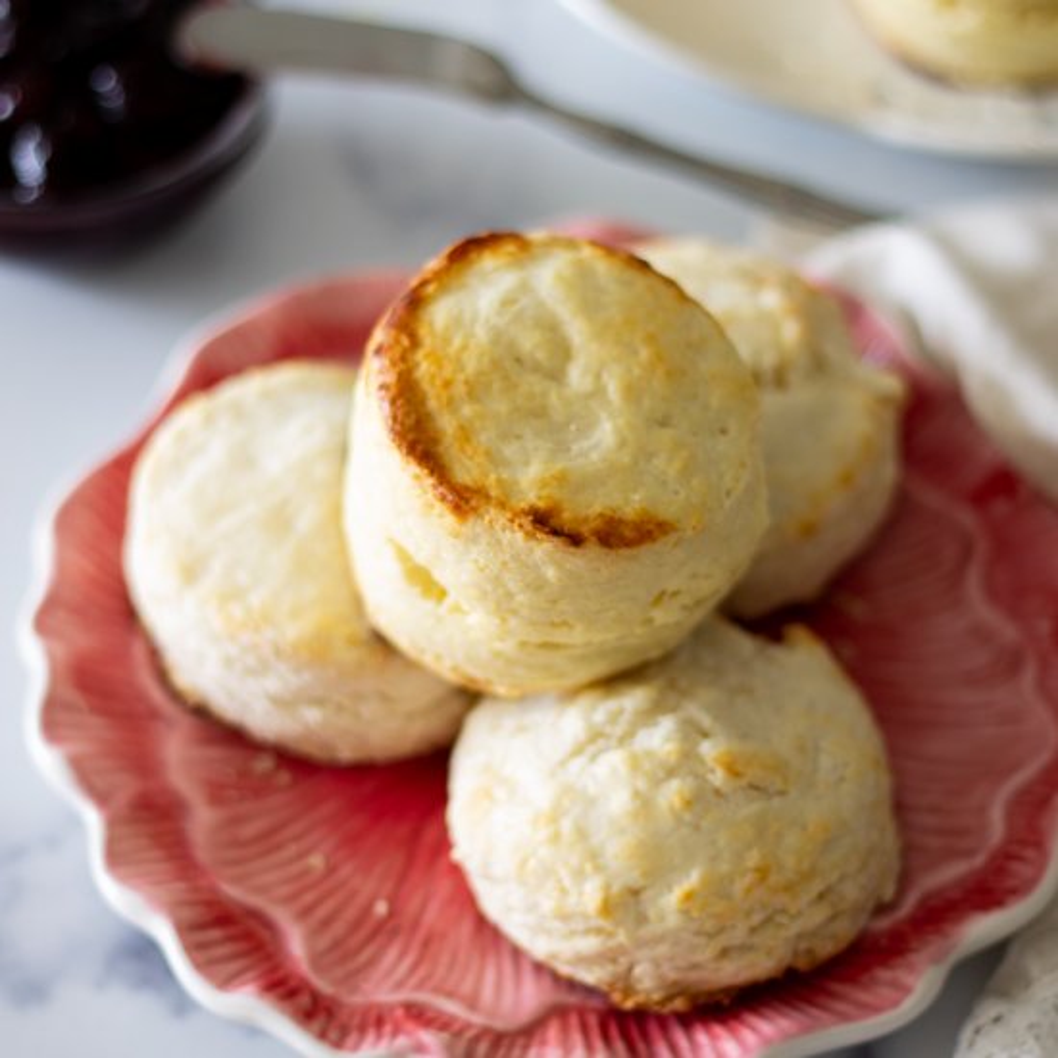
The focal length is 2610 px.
A straight line from the blurred biscuit in background at column 799, row 418 to the spot at column 726, row 537 would be 5.4 centimetres long.
A straight line from the biscuit at column 547, row 466 to the spot at column 75, row 712 would be 9.4 centimetres long.
The spot at column 629, row 824 appears at a camera distance of 37.8 centimetres.
From where the picture was taken, the blurred biscuit in background at column 799, row 418 is about 42.9 centimetres away.
Along the camera's viewing axis, the biscuit at column 547, row 466 is 37.3 centimetres out.
The camera sees the spot at column 687, row 595 at a depth of 38.2 centimetres.
The camera sees the spot at column 75, row 712 at a depth of 41.6 centimetres.
The estimated distance from the spot at column 687, row 595 to the spot at column 629, row 824 is 3.4 centimetres.
